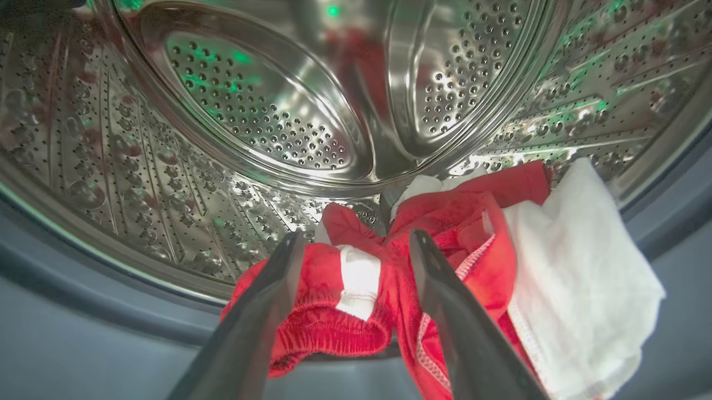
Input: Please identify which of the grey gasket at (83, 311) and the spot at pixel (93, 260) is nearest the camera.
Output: The grey gasket at (83, 311)
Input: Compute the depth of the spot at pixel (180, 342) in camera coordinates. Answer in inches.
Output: About 6.1 in
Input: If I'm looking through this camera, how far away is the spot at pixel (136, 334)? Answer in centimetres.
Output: About 14.3 cm
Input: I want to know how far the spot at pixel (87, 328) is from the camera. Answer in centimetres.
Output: About 12.7 cm
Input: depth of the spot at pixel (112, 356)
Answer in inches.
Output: About 5.0 in
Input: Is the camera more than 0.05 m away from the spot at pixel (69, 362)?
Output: Yes
